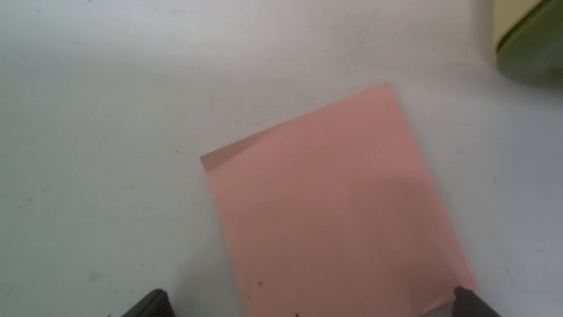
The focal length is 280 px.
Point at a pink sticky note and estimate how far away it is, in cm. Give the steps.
Location: (348, 259)
Edge pixels: (235, 273), (435, 189)
Apparent span = √((435 − 235)² + (273 − 189)²) = 217 px
Actual span ≈ 7.8 cm
Distance from the camera = focal length × actual span ÷ apparent span = 280 × 7.8 ÷ 217 = 10.1 cm
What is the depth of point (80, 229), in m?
0.101
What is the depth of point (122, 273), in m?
0.099
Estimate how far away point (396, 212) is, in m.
0.102
